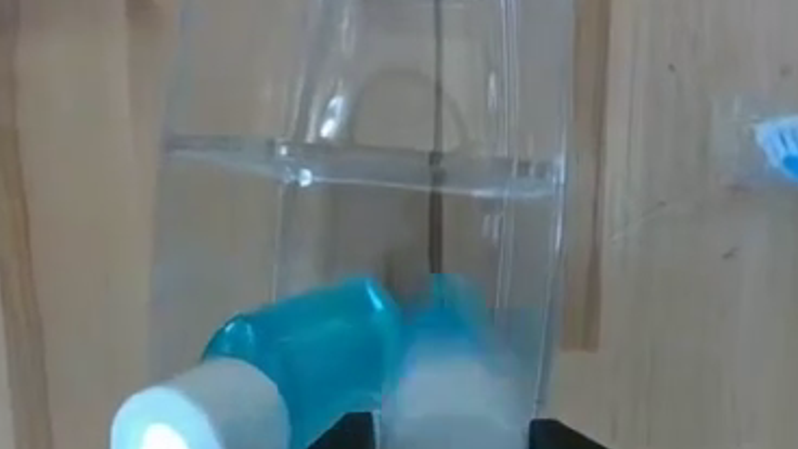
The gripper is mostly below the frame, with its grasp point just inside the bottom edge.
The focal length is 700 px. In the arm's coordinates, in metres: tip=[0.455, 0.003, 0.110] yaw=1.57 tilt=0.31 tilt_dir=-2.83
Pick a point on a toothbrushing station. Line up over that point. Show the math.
Toothbrushing station: at (365, 252)
Where the gripper would land: (457, 370)
Gap right in the picture: about -0.025 m
Gap up in the picture: about 0.034 m
Picture right, in the arm's axes = (cos(yaw), sin(yaw)) = (cos(1.57), sin(1.57)) = (0.001, 1.000)
Picture up, in the arm's axes = (-sin(yaw), cos(yaw)) = (-1.000, 0.001)
Move = gap right * picture right + gap up * picture up = -0.025 * (0.001, 1.000) + 0.034 * (-1.000, 0.001) = (-0.034, -0.025) m
New position = tip + move = (0.455, 0.003) + (-0.034, -0.025) = (0.421, -0.022) m
Length of the move = sqrt((-0.034)^2 + (-0.025)^2) = 0.042 m
Lined up already (within 0.02 m)? 0.042 >= 0.02, so no
